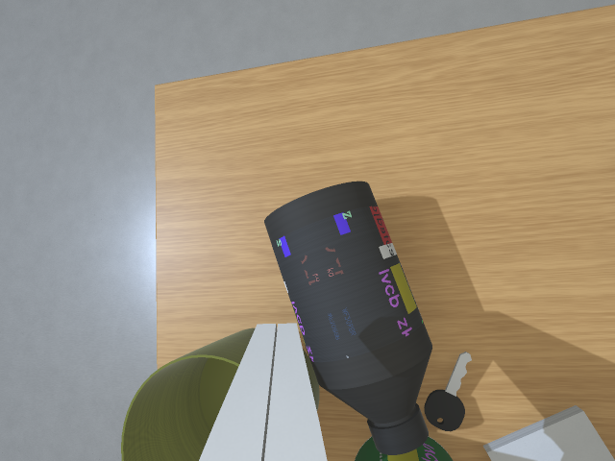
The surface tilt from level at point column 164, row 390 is 88°.
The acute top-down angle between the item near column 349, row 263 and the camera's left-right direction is 70°.
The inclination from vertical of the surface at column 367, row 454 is 0°.
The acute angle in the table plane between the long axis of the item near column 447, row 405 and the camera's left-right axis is 67°.
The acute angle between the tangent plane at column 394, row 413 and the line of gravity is 52°.
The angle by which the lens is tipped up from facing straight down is 12°.
